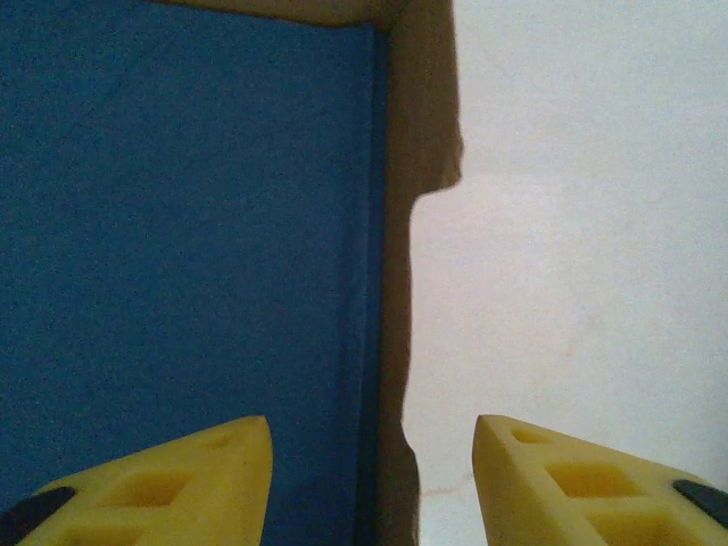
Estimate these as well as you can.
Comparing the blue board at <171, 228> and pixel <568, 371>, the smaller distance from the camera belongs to the blue board at <171, 228>.
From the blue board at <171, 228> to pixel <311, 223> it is 4.6 centimeters.
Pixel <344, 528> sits 16.7 centimeters from the camera.
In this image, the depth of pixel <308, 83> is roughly 15.3 centimeters.
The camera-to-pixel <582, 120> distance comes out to 18.7 centimeters.
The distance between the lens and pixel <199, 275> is 15.0 centimeters.
